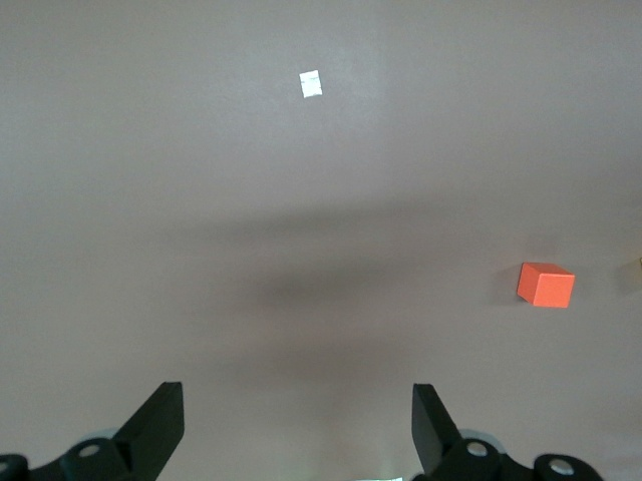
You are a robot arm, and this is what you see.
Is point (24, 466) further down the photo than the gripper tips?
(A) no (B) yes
(B) yes
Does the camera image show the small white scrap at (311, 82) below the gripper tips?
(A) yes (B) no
(B) no
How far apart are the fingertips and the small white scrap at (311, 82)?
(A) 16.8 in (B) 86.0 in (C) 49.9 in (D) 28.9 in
(A) 16.8 in
